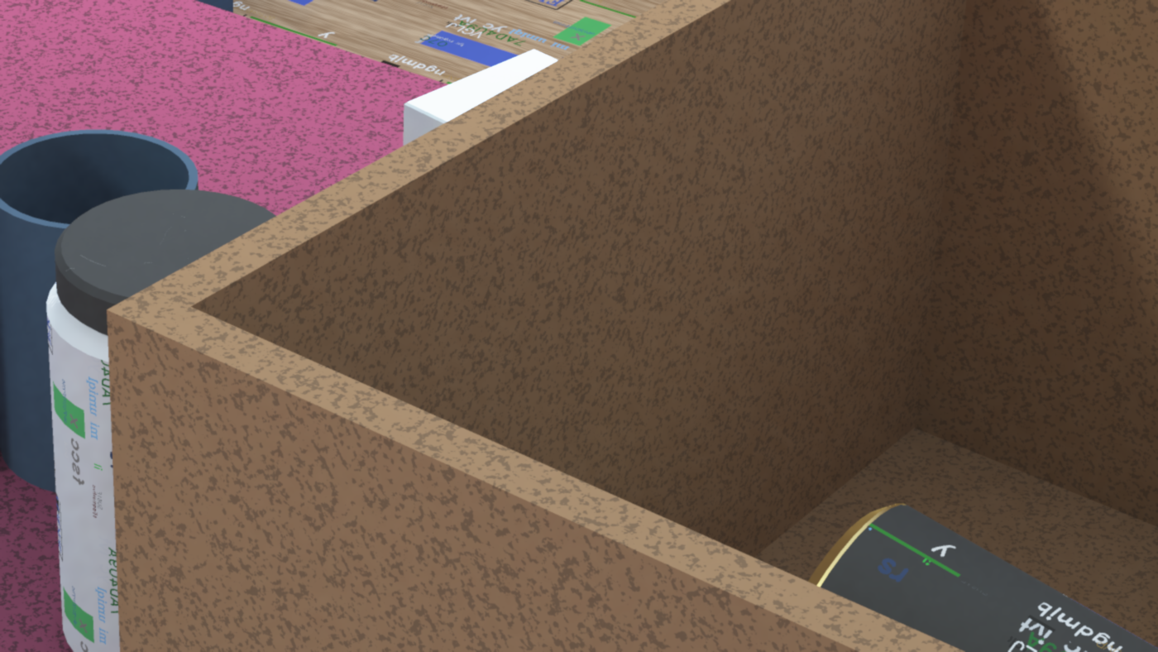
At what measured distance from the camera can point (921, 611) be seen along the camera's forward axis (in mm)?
819

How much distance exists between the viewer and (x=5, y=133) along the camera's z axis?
1.253 meters

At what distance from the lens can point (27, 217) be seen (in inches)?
38.66

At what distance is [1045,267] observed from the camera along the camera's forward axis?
102.1cm

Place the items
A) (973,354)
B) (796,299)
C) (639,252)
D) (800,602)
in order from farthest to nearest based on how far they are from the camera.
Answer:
(973,354)
(796,299)
(639,252)
(800,602)

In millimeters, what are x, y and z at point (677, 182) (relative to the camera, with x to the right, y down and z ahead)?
(28, -41, 879)

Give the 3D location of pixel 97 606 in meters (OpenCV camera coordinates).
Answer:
(-0.146, 0.085, 0.925)

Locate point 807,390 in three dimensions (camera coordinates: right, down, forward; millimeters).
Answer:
(75, 21, 999)

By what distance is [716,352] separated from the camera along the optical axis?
93.6cm

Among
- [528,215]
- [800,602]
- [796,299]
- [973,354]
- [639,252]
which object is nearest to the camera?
[800,602]

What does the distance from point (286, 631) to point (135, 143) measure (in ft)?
1.175

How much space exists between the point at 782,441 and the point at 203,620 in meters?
0.311

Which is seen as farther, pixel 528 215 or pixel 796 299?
pixel 796 299

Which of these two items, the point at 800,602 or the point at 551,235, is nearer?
the point at 800,602

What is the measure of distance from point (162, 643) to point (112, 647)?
7.54 inches

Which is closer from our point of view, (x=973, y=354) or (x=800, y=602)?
(x=800, y=602)

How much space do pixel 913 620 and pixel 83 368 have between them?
251mm

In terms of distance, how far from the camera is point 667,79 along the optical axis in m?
0.854

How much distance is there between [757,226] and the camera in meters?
0.929

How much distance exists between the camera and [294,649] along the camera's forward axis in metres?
0.713

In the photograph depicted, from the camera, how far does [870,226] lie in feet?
3.267

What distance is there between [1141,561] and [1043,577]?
0.118 ft

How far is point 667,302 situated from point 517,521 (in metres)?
0.257
